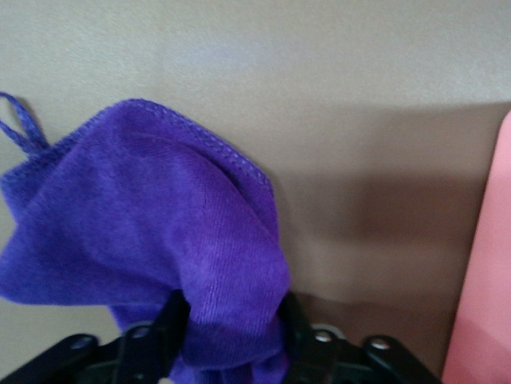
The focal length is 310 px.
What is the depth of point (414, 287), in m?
0.146
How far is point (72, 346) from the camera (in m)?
0.104
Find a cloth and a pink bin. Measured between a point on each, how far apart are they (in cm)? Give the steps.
Cloth: at (160, 217), depth ≈ 12.1 cm
Pink bin: at (487, 279), depth ≈ 12.9 cm
Offset across the image ≈ 13.8 cm
Depth offset = 12.9 − 12.1 = 0.8 cm
Distance = √(offset across the image² + depth offset²) = √(13.8² + 0.8²) = 13.8 cm
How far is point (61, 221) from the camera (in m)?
0.120
